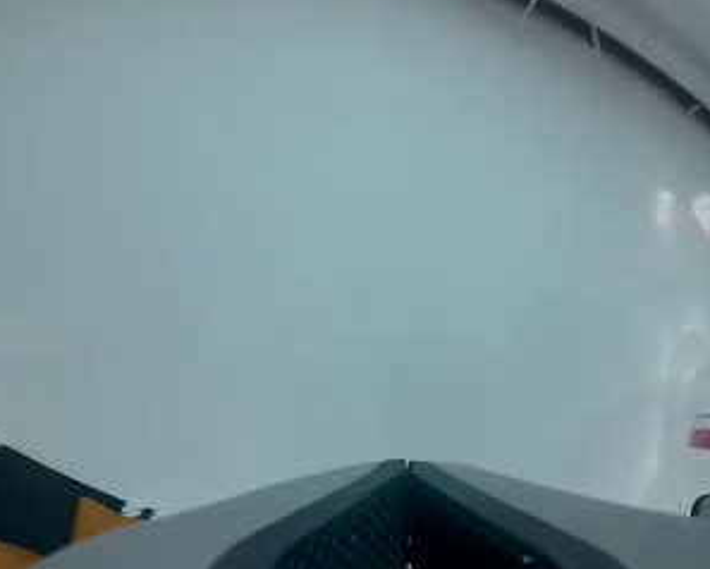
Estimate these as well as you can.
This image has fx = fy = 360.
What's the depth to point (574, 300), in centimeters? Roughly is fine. 98 centimeters
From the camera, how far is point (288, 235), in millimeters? 904 millimeters
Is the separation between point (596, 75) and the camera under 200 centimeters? yes
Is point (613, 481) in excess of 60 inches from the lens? no
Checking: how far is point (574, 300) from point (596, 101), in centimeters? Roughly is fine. 92 centimeters
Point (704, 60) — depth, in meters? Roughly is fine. 1.16 meters
